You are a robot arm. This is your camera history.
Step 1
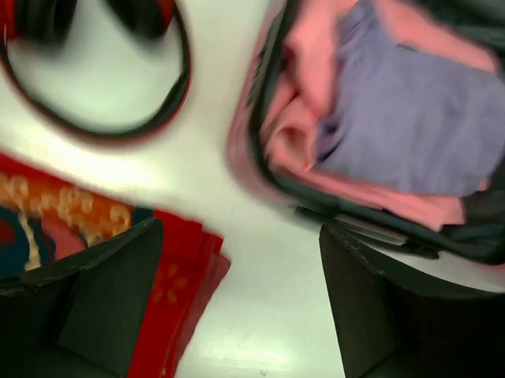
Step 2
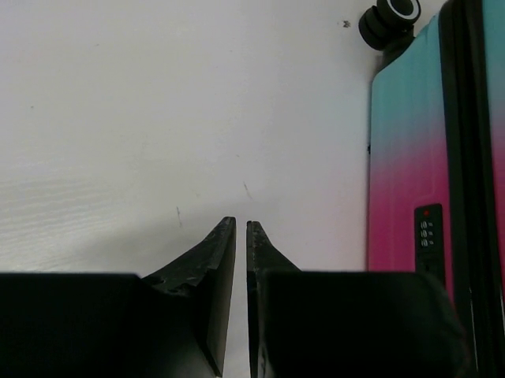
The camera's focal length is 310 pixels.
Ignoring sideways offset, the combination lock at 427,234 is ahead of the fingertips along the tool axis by 42 millimetres.
